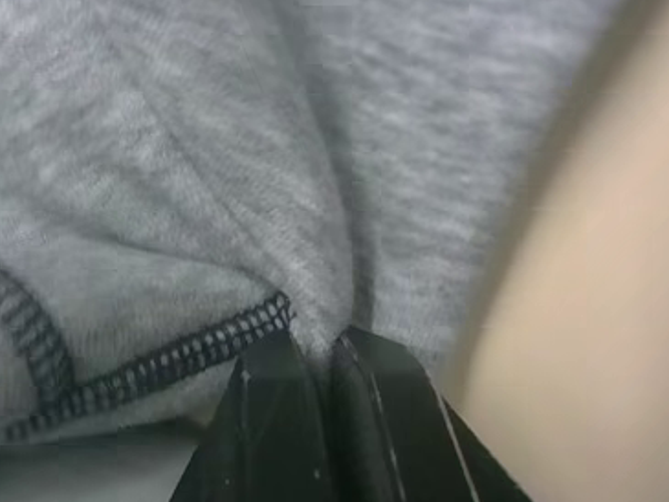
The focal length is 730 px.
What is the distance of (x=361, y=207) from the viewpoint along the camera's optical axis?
9.7cm

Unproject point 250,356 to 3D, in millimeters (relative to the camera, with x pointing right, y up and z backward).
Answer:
(-9, -12, -80)

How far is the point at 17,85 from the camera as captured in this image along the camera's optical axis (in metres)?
0.084

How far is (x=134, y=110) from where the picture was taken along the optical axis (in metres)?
0.086

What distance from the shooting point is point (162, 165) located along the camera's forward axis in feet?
0.287

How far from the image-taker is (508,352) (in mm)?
103

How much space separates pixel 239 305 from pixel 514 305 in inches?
1.48

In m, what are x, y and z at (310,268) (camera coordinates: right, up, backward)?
(-0.003, -0.002, -0.090)

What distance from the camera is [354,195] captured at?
0.316 ft

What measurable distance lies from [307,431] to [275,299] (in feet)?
0.078

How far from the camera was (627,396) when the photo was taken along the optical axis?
0.101 metres

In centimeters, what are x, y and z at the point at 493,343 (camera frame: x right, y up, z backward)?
(2.2, -1.3, -10.2)

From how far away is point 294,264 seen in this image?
0.090m

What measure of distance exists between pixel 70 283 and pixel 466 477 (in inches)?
1.96

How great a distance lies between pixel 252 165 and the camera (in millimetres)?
89

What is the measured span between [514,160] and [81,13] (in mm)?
55

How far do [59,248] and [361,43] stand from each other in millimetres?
45

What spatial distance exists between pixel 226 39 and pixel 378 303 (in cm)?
3.9
